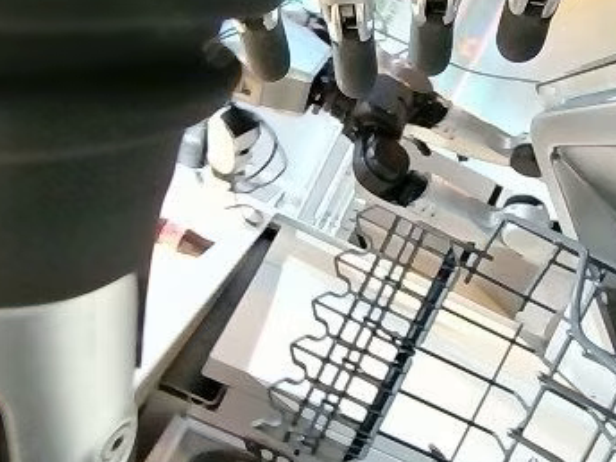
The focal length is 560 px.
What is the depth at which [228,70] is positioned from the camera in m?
0.072

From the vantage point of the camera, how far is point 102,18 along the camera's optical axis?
0.058m

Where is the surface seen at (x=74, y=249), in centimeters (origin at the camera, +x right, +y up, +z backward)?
(-3.1, -0.2, -8.0)

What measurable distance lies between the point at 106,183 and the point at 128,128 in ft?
0.035

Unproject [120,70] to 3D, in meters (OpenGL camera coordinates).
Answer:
(-0.021, 0.018, -0.064)

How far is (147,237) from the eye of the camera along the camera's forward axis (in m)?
0.088

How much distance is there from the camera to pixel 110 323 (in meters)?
0.095

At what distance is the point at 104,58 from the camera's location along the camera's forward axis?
0.205ft

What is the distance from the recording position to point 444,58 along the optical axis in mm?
196

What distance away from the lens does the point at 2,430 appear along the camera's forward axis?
0.110m

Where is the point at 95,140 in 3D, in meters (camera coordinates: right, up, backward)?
(-0.024, 0.010, -0.066)

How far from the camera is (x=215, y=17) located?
6.6cm

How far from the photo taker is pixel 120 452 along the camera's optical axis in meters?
0.138
